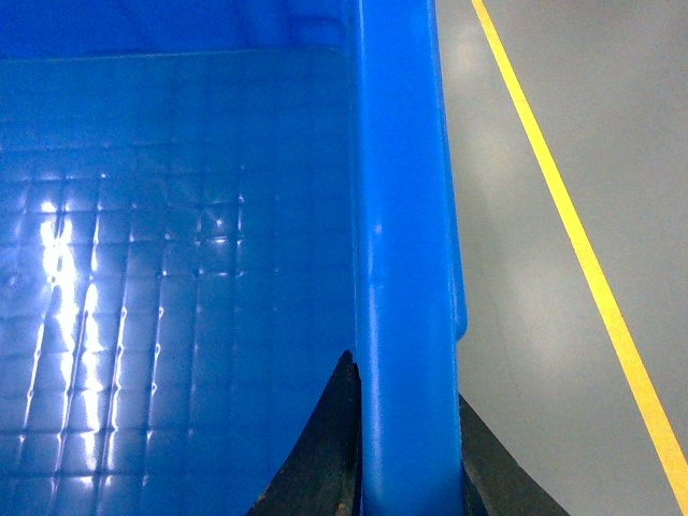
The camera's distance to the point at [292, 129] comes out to 0.264m.
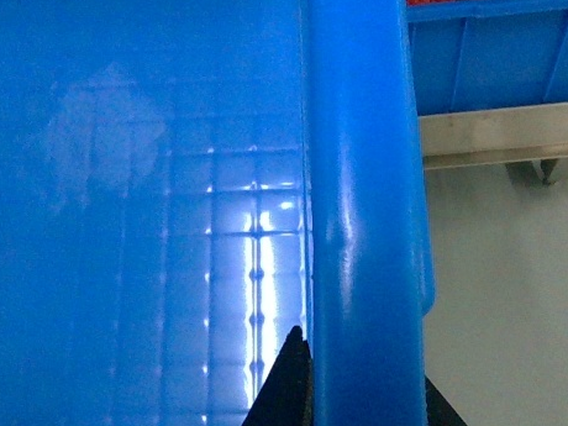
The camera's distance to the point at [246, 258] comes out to 0.233m.
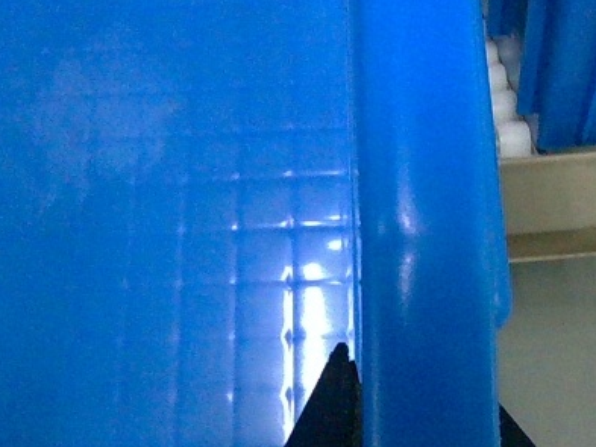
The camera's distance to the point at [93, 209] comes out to 0.255m.
